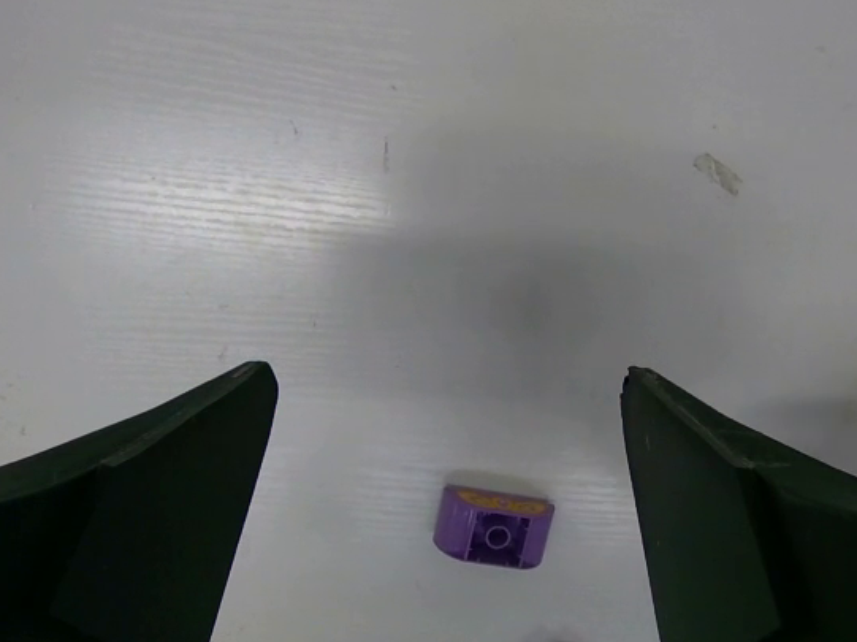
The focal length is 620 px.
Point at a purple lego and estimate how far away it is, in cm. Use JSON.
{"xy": [483, 527], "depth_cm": 32.9}
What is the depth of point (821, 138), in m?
0.33
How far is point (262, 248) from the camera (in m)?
0.31
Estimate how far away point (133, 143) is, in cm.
30.0
